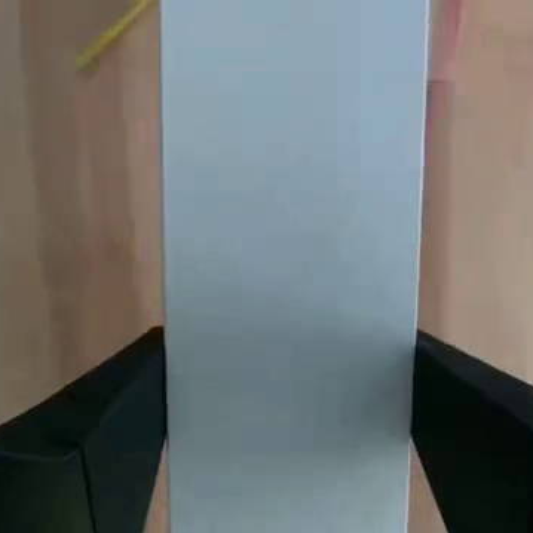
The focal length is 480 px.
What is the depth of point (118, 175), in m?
0.143
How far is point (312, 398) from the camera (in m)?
0.092
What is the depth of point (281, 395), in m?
0.092
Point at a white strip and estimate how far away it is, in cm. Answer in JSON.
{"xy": [296, 73], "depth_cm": 8.5}
